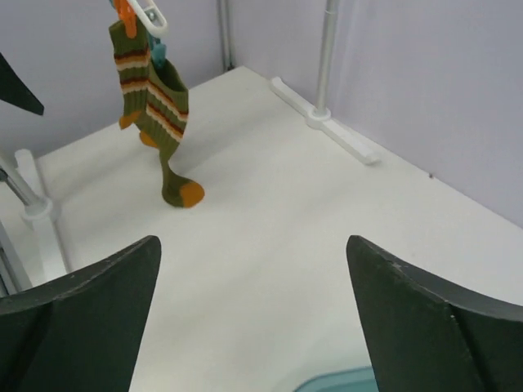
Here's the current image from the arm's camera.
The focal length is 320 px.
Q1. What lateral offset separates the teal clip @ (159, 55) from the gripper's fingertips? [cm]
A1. 13.0 left

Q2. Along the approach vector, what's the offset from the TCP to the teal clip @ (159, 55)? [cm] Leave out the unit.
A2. 33.8

